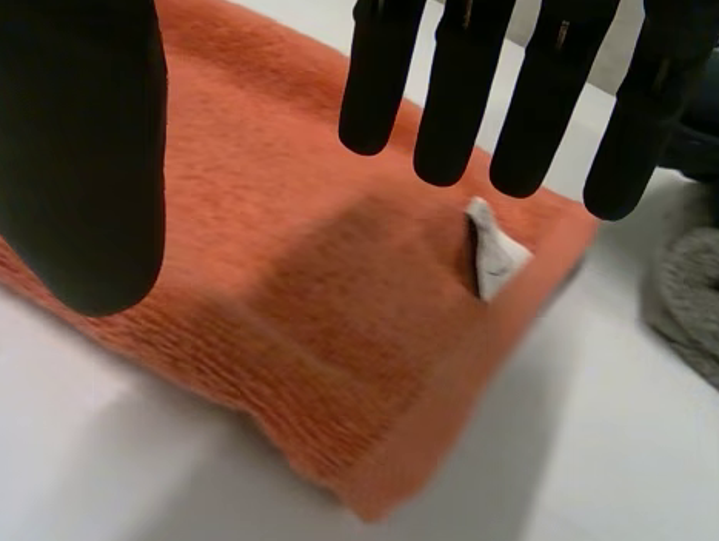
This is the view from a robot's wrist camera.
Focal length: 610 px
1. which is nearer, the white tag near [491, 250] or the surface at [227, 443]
the surface at [227, 443]
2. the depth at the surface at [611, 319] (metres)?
0.248m
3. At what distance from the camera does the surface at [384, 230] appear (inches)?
9.3in
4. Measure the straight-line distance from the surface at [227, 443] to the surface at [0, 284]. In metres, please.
0.077m
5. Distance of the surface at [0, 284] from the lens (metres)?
0.169m
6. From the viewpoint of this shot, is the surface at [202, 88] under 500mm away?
yes
